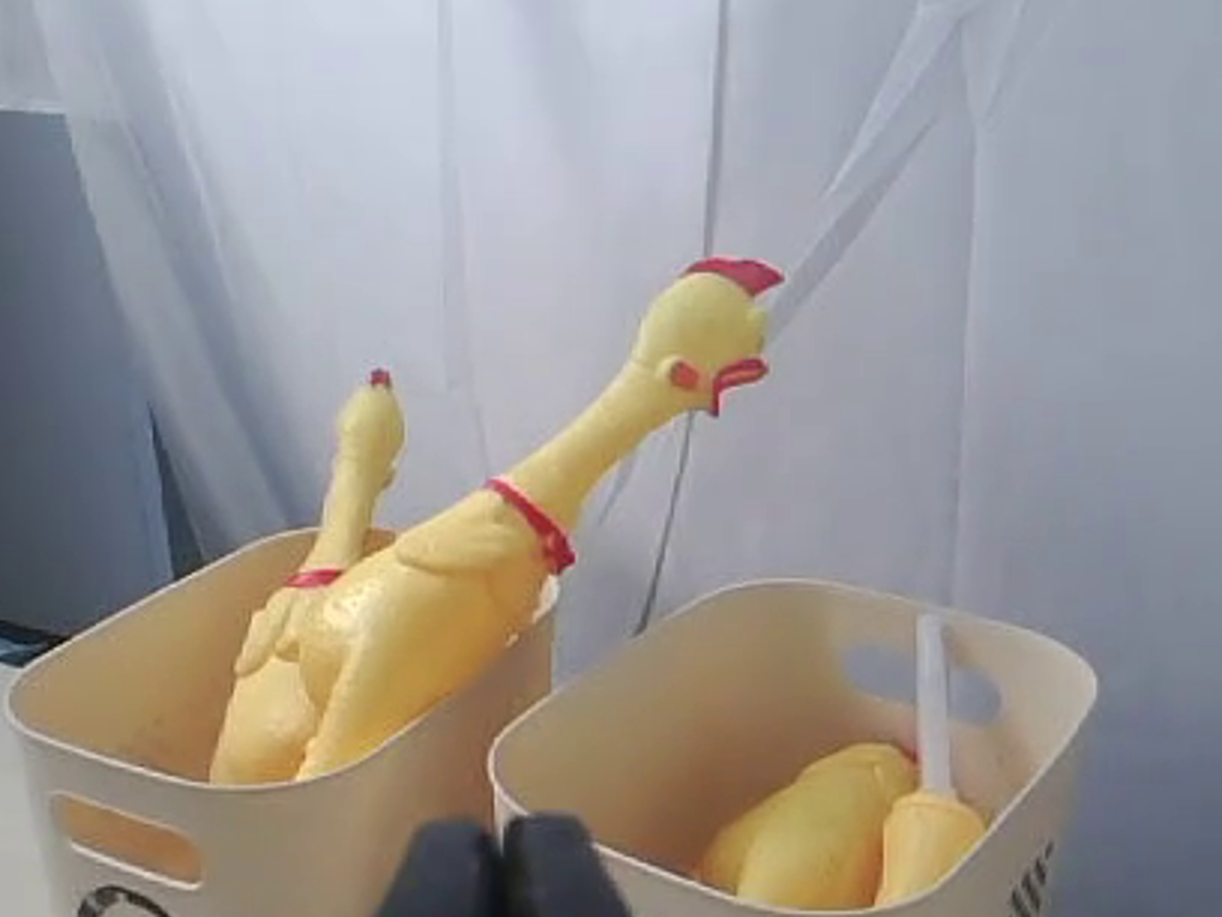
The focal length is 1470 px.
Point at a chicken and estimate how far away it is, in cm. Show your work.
Location: (399, 636)
Edge pixels: (315, 710), (761, 314)
Apparent size = √((761 − 315)² + (710 − 314)²) = 596 px
Actual size ≈ 25.3 cm
Depth = focal length × actual size ÷ apparent size = 1470 × 25.3 ÷ 596 = 62.4 cm
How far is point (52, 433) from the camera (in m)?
1.358
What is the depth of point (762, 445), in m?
0.803
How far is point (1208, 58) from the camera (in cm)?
62.6
